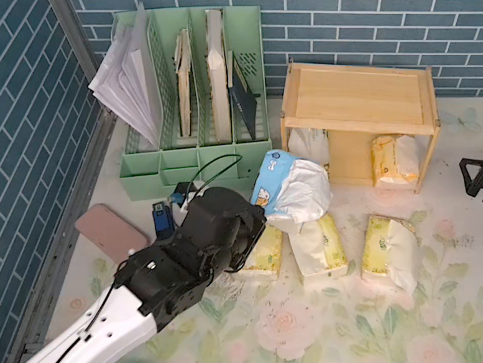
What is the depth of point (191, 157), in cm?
102.0
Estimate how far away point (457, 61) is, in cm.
118.8
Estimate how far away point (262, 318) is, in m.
0.868
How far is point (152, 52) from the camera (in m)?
1.007
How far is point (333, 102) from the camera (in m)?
0.937
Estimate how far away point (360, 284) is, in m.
0.913
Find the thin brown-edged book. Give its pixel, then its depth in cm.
(184, 48), 103.1 cm
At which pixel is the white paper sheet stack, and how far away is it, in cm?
(129, 79), 90.3 cm
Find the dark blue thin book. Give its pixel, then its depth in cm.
(245, 103), 104.4 cm
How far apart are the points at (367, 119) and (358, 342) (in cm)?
42.0
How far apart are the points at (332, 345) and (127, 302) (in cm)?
46.2
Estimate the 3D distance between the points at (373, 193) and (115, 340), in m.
0.678
